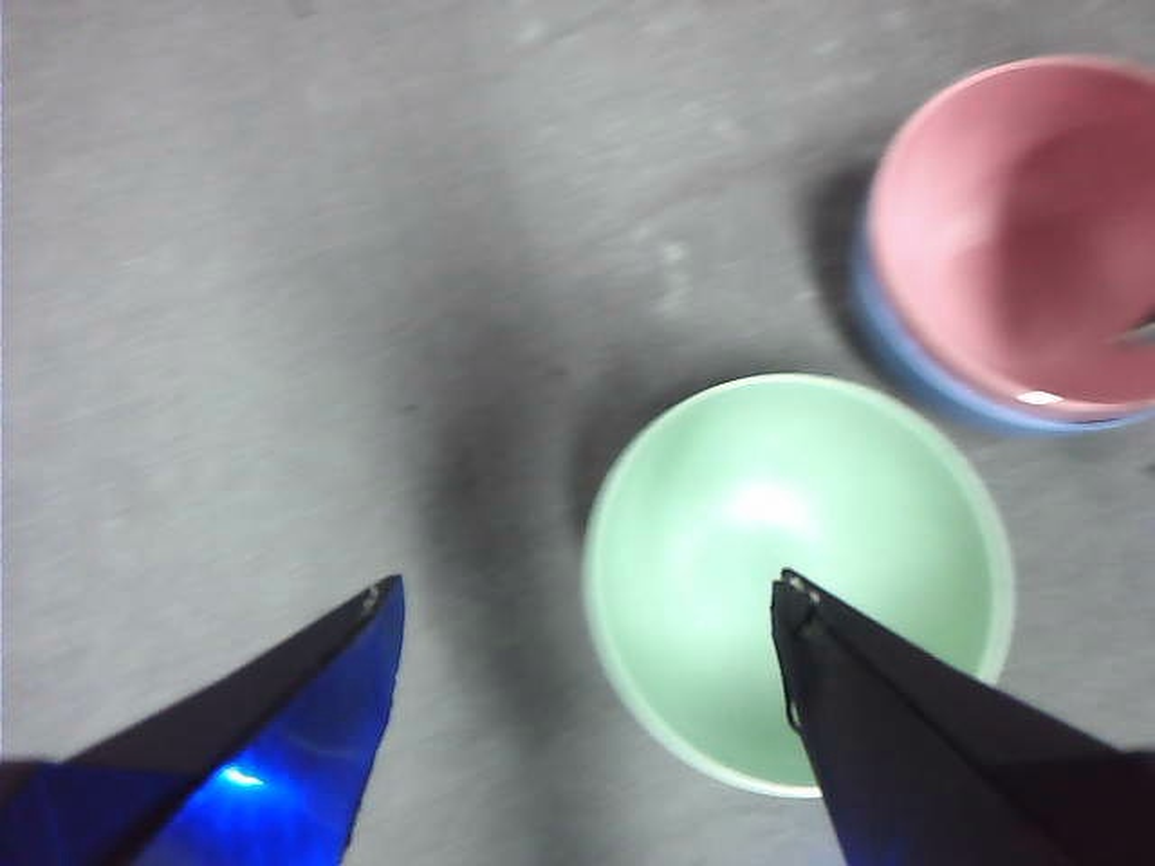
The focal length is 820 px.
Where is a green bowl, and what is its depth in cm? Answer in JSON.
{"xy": [758, 507], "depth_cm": 36.9}
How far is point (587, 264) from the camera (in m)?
0.421
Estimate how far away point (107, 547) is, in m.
0.387
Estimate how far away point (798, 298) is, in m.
0.410
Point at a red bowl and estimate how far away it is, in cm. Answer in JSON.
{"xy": [1022, 235], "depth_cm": 39.3}
